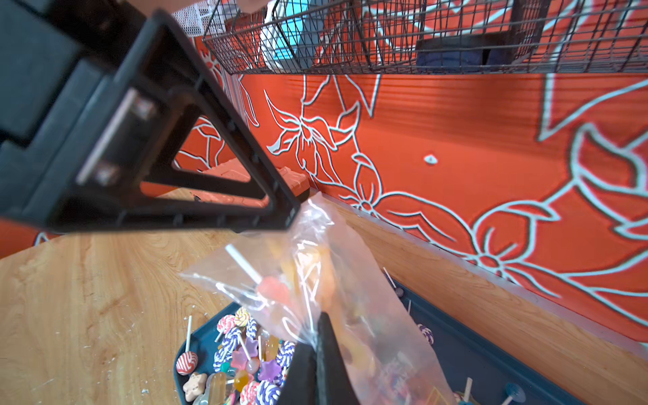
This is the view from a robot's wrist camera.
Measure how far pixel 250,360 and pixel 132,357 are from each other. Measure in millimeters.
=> 177 mm
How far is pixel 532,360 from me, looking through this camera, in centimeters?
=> 24.6 cm
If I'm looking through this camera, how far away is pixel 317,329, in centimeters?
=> 8.3 cm
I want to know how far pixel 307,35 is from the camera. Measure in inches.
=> 11.4 in
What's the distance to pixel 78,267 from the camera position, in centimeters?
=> 43.6 cm
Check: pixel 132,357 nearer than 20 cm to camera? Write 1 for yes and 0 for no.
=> 0
